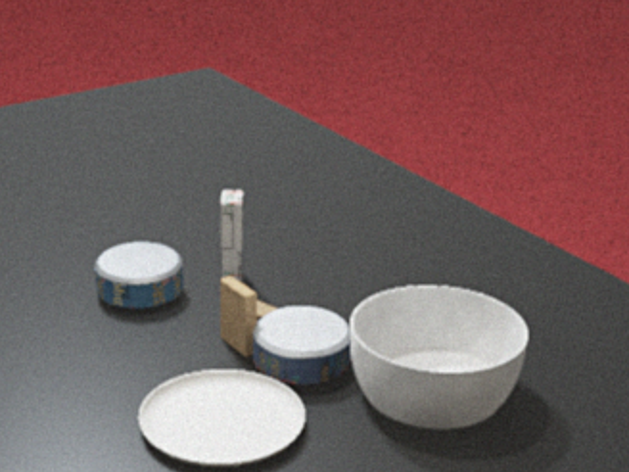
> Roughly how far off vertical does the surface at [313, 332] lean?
90°
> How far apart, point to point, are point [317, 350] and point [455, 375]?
13.0 centimeters
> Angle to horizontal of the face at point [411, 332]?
72°
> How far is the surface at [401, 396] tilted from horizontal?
79°
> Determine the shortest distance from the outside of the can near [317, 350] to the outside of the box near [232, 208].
11.1 centimeters
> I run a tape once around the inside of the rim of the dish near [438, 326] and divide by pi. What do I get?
13.9 centimeters
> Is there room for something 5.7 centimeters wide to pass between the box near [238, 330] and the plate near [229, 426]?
nope
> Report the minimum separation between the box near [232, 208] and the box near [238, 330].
9.5 centimeters
